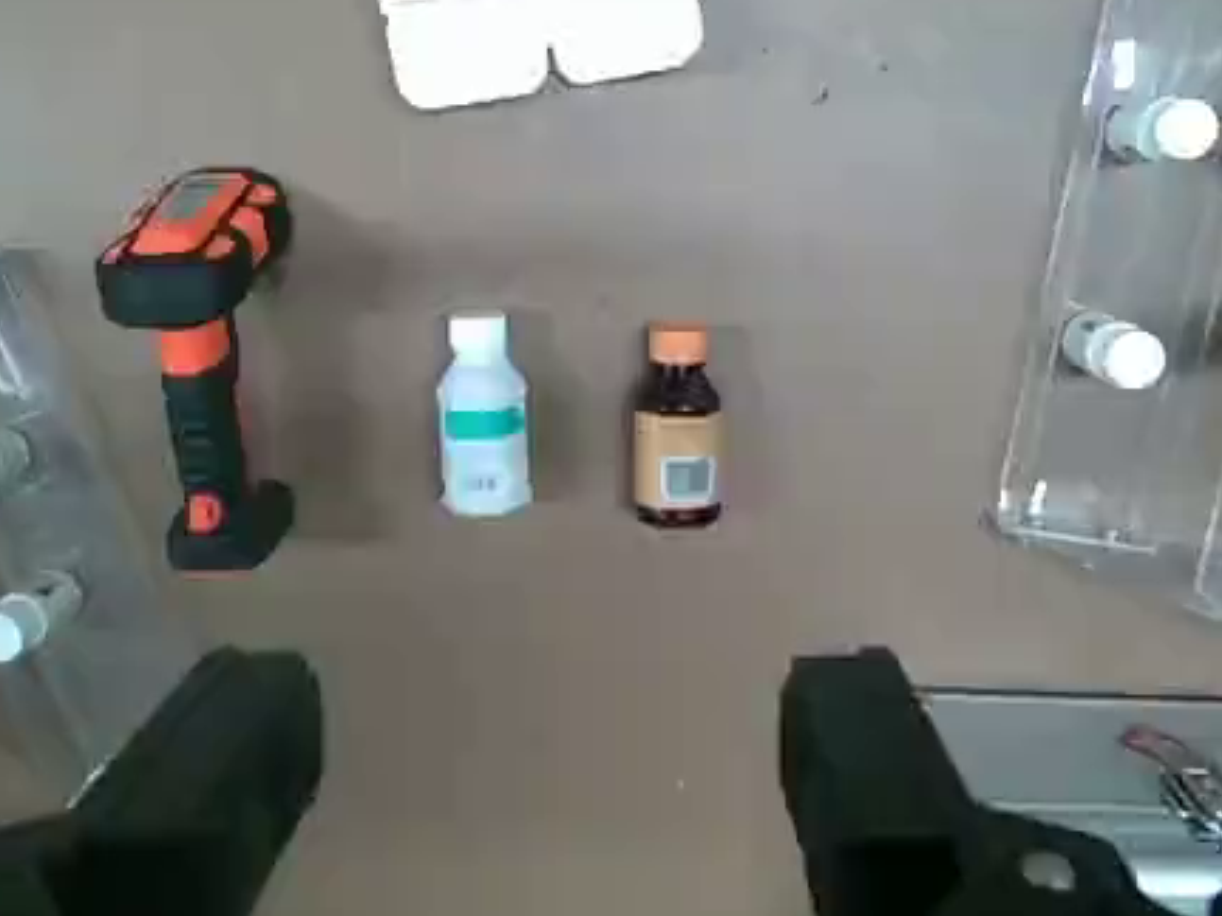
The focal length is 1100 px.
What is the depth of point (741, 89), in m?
0.546
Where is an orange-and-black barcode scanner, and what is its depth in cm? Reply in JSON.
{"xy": [197, 353], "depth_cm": 50.7}
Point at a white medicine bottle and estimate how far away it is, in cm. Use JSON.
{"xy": [480, 412], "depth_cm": 53.8}
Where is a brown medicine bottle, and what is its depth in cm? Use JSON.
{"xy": [673, 429], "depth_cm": 53.7}
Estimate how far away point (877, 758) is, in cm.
11.2
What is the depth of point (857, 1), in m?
0.536
